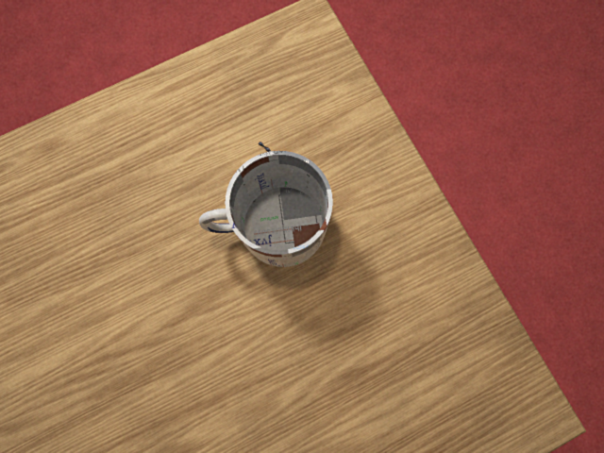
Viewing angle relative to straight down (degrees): 12
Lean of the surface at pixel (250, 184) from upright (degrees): 1
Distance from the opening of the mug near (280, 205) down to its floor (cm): 9
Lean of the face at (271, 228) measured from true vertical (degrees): 90
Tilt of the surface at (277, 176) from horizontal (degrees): 89
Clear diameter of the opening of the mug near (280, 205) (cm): 9
